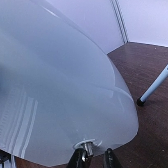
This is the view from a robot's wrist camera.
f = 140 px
Shift the hand to face the small metal key located at (88, 146): how much over and up or down?
Answer: left: 3 millimetres; up: 10 millimetres
Estimate how far from the lens the small metal key located at (88, 146) is.
A. 88 millimetres B. 42 millimetres
Answer: A
